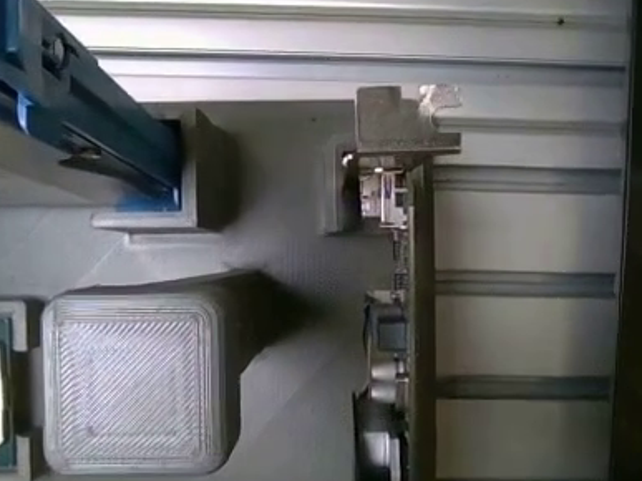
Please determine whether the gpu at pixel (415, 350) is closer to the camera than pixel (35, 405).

Yes.

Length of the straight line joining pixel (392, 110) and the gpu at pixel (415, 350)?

Approximately 6.6 centimetres.

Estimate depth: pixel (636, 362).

Approximately 22.2 centimetres.

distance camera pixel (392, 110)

Approximately 11.6 centimetres.

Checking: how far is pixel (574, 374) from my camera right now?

Approximately 23.7 centimetres.

